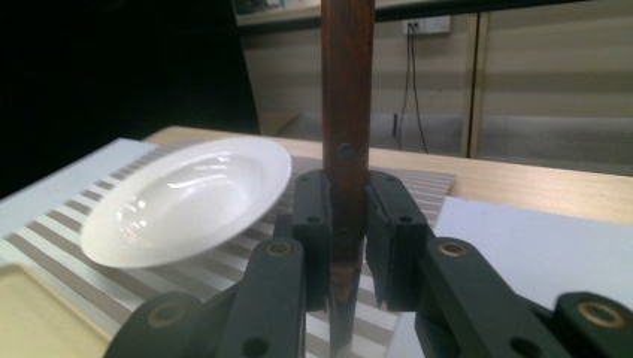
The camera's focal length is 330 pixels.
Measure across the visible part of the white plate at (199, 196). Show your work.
Actual size ≈ 20.0 cm
Opposite edges: (82, 249), (288, 157)
Apparent size = √((288 - 82)² + (249 - 157)²) = 226 px
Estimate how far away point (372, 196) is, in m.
0.085
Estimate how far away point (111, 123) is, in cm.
91.9
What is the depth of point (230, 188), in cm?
36.5
